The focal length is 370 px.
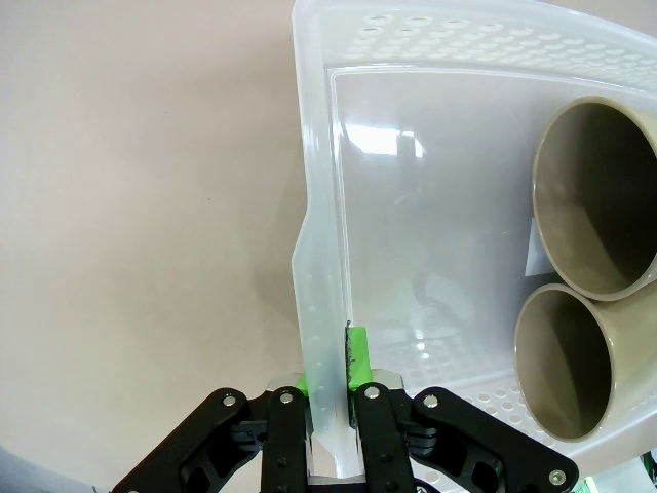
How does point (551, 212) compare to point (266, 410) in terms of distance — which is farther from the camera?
point (551, 212)

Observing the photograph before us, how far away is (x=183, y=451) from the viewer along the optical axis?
8.3 centimetres

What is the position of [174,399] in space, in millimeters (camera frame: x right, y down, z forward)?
(-110, 105, 237)

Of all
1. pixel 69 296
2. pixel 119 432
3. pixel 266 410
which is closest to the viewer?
pixel 266 410

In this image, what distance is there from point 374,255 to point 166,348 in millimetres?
145

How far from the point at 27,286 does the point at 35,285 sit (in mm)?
10

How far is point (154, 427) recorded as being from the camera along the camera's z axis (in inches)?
9.82

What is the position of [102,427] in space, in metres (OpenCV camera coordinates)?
(-0.194, 0.151, 0.253)

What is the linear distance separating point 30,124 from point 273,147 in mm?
160

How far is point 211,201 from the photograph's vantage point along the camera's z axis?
0.19 m

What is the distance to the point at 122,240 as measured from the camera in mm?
195

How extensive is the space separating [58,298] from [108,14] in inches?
7.28

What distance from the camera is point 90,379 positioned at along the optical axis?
0.23 metres

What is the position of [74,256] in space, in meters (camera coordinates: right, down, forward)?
(-0.161, 0.003, 0.198)

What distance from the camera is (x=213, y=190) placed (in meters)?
0.19

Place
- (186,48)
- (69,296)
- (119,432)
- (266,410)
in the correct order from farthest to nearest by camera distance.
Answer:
(119,432) → (69,296) → (186,48) → (266,410)

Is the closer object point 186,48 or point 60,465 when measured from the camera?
point 186,48

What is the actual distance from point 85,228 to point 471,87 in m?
0.23

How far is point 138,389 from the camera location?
23.5 cm

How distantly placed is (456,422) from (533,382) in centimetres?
12.9

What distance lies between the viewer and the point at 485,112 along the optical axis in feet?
0.54

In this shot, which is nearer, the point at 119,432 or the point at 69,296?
the point at 69,296

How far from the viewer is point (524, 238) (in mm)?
188
